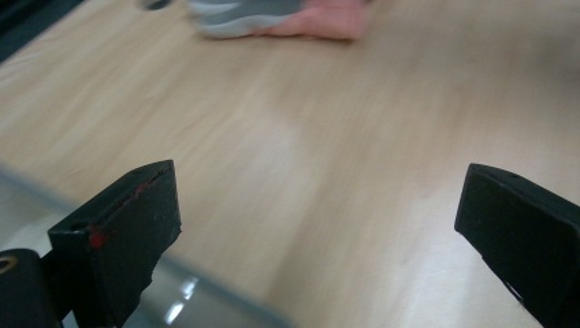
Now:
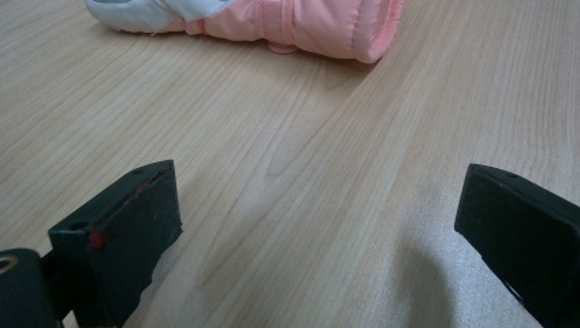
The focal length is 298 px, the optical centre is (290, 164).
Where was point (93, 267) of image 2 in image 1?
on the gripper
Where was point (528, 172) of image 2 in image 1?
hidden
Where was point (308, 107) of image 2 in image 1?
[414, 210]
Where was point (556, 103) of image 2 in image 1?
hidden
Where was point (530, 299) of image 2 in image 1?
on the gripper
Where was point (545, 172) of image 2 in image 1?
hidden
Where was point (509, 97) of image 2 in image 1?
hidden
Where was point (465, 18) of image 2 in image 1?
[503, 134]
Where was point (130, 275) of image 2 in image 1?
on the gripper
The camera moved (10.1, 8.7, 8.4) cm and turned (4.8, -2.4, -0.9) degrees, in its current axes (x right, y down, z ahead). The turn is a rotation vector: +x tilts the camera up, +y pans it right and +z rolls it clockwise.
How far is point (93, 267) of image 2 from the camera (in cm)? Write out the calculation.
In image 1: it moves with the camera, so can't triangulate
Depth by eye ≈ 5.8 cm
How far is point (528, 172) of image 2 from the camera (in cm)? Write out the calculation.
In image 1: hidden, so can't triangulate
Depth by eye ≈ 12.0 cm
